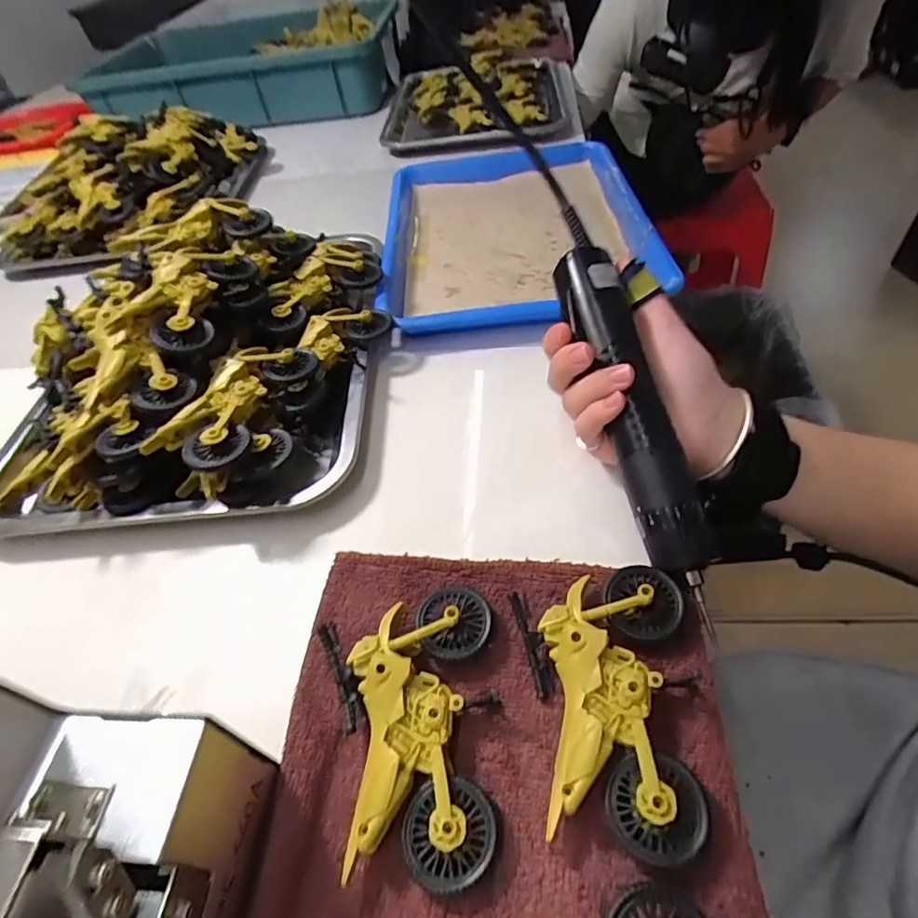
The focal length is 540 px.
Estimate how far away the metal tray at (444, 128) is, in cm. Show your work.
Opposite edges: (386, 117), (574, 97)
Actual size ≈ 27.8 cm
Apparent size = √((574 - 386)² + (117 - 97)²) = 189 px
Depth = focal length × actual size / apparent size = 540 × 27.8 / 189 = 79.4 cm
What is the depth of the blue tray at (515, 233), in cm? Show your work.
Opposite edges: (376, 305), (681, 272)
Actual size ≈ 31.5 cm
Apparent size = √((681 - 376)² + (305 - 272)²) = 307 px
Depth = focal length × actual size / apparent size = 540 × 31.5 / 307 = 55.4 cm
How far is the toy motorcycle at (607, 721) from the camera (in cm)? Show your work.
Opposite edges: (646, 581), (659, 868)
Actual size ≈ 12.6 cm
Apparent size = √((659 - 646)² + (868 - 581)²) = 287 px
Depth = focal length × actual size / apparent size = 540 × 12.6 / 287 = 23.7 cm
